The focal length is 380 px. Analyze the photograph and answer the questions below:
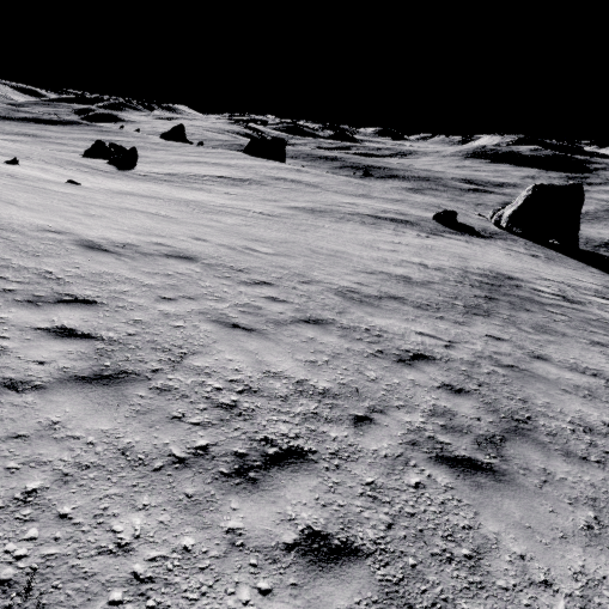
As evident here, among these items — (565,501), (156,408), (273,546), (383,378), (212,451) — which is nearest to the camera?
(273,546)

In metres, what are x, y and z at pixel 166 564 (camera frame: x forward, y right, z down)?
(2.81, -0.98, 1.87)

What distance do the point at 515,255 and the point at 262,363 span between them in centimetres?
2683

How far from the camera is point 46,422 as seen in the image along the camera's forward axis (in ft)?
12.1

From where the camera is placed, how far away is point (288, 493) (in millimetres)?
3640

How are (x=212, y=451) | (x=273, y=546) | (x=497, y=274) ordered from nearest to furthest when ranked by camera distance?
(x=273, y=546)
(x=212, y=451)
(x=497, y=274)

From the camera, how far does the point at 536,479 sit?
488 centimetres

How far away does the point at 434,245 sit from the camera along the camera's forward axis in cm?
2308

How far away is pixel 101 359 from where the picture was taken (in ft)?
15.9

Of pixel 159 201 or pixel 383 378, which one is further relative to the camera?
pixel 159 201

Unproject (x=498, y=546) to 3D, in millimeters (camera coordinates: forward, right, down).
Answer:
(3673, 1956, 2434)

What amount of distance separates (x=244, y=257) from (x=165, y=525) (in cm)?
903

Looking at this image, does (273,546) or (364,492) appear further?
(364,492)

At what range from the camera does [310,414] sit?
4883 mm

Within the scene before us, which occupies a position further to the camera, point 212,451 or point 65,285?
point 65,285

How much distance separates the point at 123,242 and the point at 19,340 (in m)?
5.66

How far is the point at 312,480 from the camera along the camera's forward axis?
3859 millimetres

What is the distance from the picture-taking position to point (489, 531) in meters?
3.81

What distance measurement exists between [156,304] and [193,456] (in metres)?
3.61

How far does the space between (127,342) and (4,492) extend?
2516mm

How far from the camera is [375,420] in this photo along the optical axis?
5.15 m

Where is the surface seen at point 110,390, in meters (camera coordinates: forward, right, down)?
(4.34, -2.10, 0.94)

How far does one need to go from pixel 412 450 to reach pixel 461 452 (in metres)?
0.79
